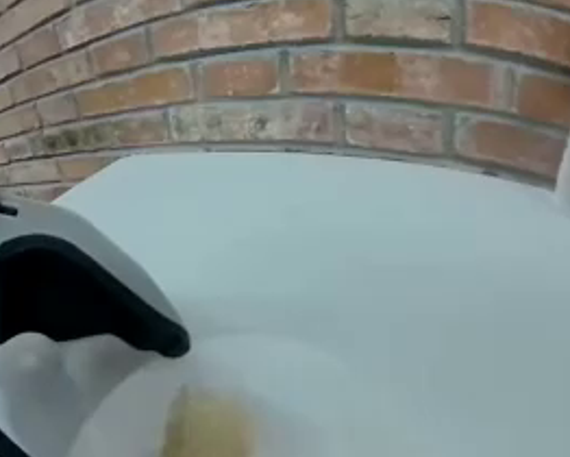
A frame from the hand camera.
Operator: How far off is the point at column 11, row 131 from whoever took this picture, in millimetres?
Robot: 568 mm
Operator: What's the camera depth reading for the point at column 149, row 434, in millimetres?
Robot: 116 mm
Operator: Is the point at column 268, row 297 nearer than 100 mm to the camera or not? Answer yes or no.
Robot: no
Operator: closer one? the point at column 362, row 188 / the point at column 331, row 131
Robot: the point at column 362, row 188
